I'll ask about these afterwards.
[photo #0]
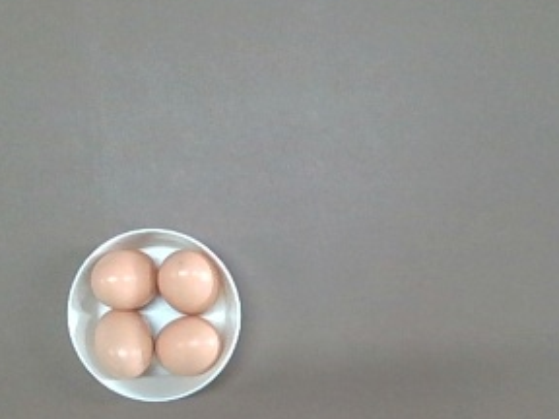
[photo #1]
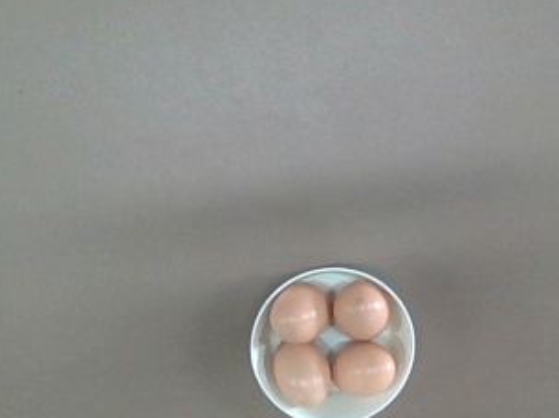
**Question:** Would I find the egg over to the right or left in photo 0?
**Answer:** Left

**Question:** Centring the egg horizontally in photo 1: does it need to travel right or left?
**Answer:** Left

